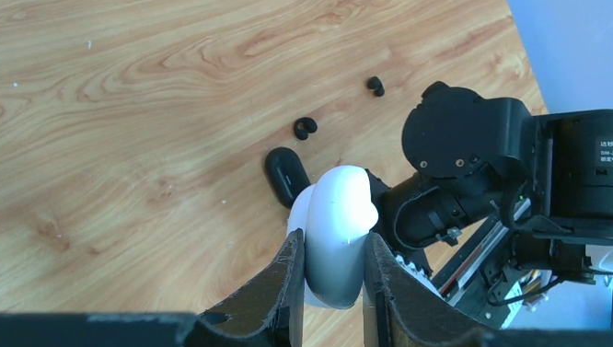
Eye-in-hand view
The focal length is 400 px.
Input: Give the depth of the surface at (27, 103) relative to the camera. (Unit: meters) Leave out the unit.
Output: 0.326
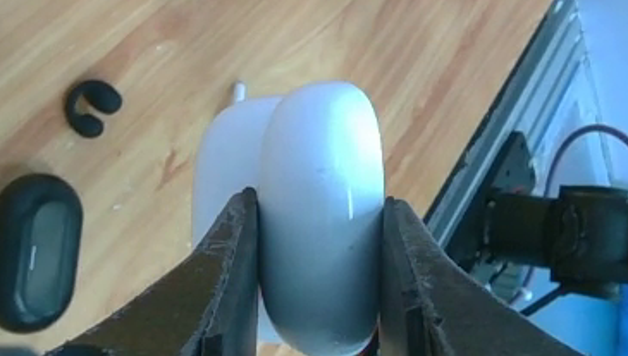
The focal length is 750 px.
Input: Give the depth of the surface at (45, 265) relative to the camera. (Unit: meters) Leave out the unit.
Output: 0.314
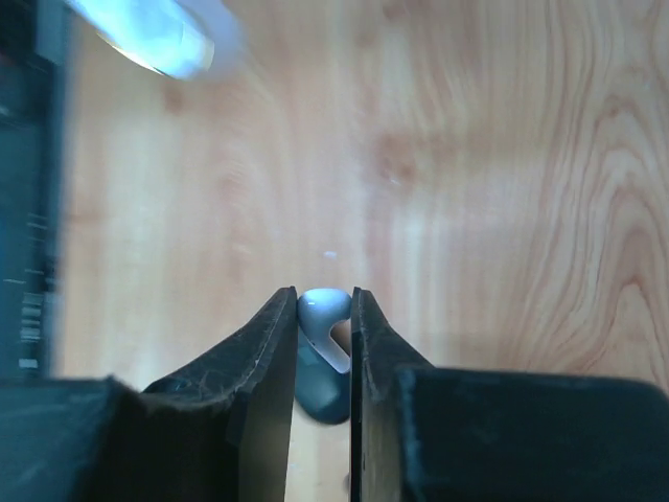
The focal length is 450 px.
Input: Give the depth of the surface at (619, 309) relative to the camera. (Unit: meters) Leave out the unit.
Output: 0.180
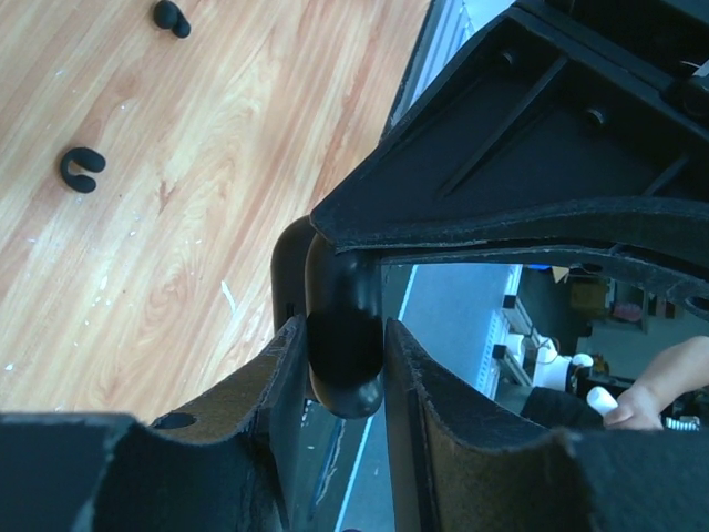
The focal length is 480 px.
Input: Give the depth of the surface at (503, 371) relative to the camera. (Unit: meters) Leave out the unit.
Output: 1.008
